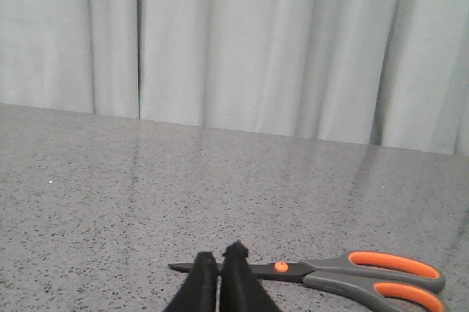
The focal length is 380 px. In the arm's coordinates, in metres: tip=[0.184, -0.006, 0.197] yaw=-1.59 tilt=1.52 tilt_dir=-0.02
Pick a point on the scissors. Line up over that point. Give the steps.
Scissors: pixel (349, 275)
Going straight down, the gripper lands: below the image
Error right in the image ≈ 0.107 m
Error up in the image ≈ 0.130 m
Image right, in the arm's axes = (cos(yaw), sin(yaw)) = (cos(-1.59), sin(-1.59)) = (-0.019, -1.000)
Image up, in the arm's axes = (-sin(yaw), cos(yaw)) = (1.000, -0.019)
Move = error right × image right + error up × image up = 0.107 × (-0.019, -1.000) + 0.130 × (1.000, -0.019) = (0.128, -0.109) m
New position = tip + move = (0.184, -0.006) + (0.128, -0.109) = (0.312, -0.115) m
Distance to move = √(0.128² + (-0.109)²) = 0.168 m
Already lined up (within 0.02 m)? 0.168 ≥ 0.02, so no
